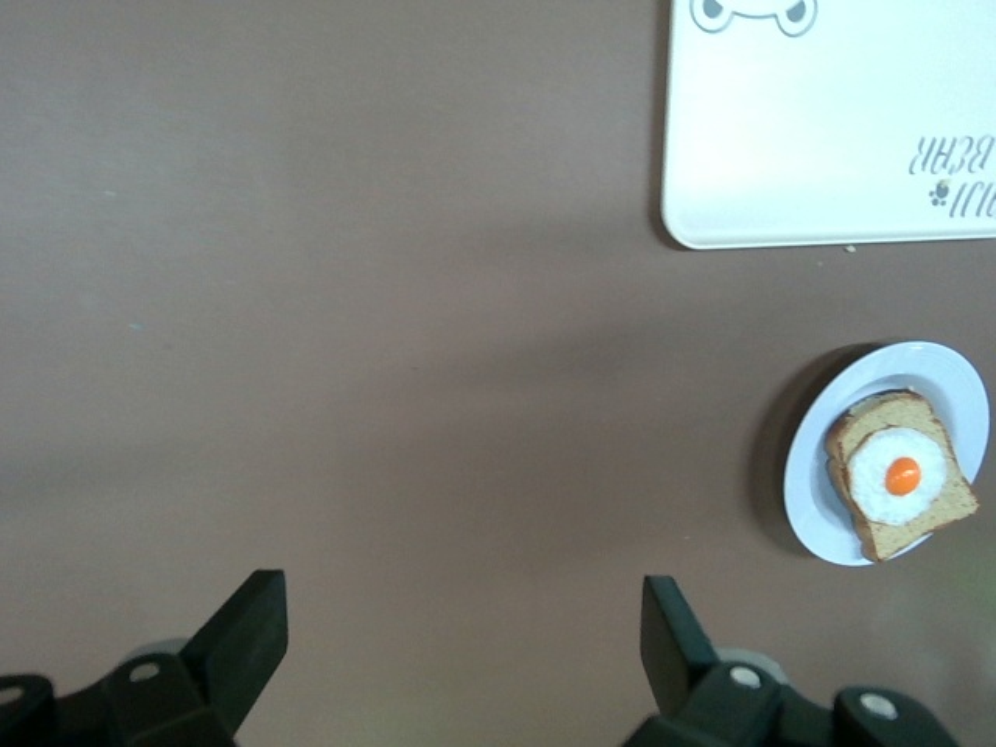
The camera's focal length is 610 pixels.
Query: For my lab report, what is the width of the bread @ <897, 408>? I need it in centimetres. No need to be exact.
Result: 11 cm.
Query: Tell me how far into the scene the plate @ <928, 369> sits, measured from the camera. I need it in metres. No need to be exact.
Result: 0.53 m.
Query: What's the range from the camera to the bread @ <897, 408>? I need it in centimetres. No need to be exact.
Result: 54 cm.
